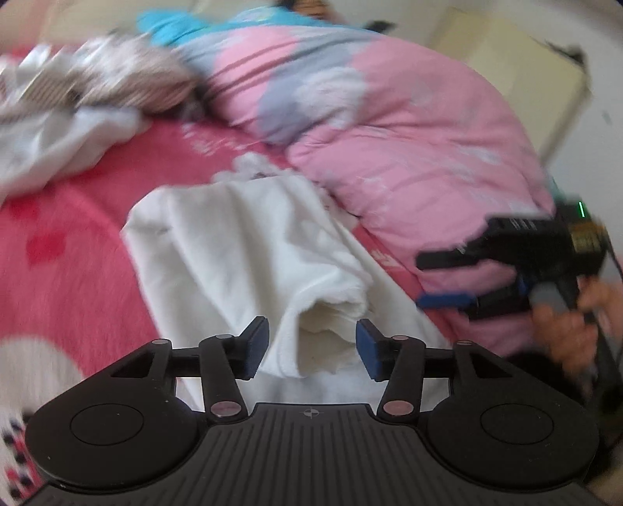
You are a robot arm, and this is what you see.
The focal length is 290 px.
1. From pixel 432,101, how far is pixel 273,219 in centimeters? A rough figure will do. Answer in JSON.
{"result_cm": 36}
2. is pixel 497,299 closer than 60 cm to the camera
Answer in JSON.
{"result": true}
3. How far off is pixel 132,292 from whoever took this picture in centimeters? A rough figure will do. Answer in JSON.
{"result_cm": 20}
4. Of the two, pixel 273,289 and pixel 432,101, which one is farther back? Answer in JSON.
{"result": "pixel 432,101"}
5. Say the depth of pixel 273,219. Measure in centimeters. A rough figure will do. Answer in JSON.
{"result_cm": 30}
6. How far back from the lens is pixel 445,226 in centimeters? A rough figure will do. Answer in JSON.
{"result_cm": 36}
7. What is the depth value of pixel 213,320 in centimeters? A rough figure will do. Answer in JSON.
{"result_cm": 20}
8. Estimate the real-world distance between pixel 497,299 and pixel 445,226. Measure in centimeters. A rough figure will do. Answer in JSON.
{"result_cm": 15}
